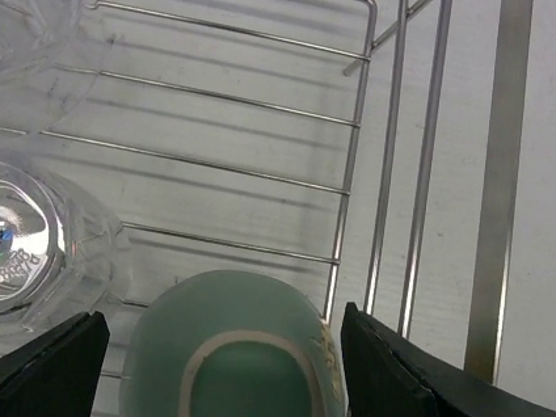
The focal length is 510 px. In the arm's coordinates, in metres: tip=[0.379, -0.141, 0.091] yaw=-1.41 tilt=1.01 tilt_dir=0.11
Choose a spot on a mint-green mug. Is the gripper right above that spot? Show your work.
Mint-green mug: at (238, 401)
Spot straight below the gripper: (217, 352)
Error right in the picture ≈ 0.006 m
Error up in the picture ≈ -0.013 m
Picture right, in the arm's axes = (cos(yaw), sin(yaw)) = (cos(-1.41), sin(-1.41)) = (0.160, -0.987)
Picture up, in the arm's axes = (-sin(yaw), cos(yaw)) = (0.987, 0.160)
Move = error right · picture right + error up · picture up = 0.006 · (0.160, -0.987) + (-0.013) · (0.987, 0.160) = (-0.012, -0.008) m
New position = tip + move = (0.379, -0.141) + (-0.012, -0.008) = (0.367, -0.149) m
Length of the move = √((-0.012)² + (-0.008)²) = 0.014 m
Lined up (within 0.02 m)? 0.014 < 0.02, so yes
